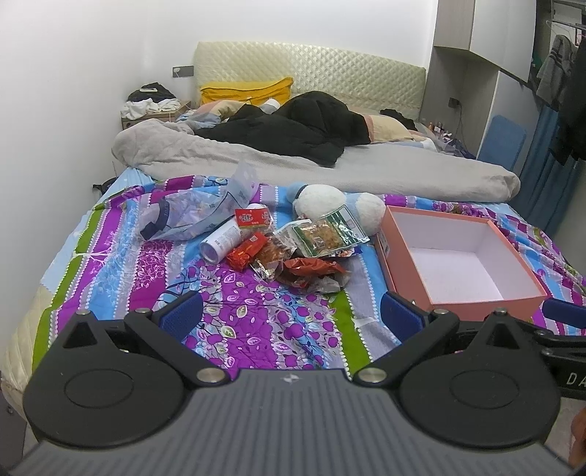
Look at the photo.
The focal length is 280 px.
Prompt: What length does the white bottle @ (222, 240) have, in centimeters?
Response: That's around 10.4 centimeters.

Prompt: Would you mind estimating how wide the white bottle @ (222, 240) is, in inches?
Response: Just about 2.1 inches.

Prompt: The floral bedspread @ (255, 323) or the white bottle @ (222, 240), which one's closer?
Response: The floral bedspread, by the look of it.

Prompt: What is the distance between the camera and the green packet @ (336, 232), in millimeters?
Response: About 618 millimeters from the camera.

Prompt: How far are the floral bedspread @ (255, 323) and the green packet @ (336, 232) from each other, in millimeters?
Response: I get 282 millimeters.

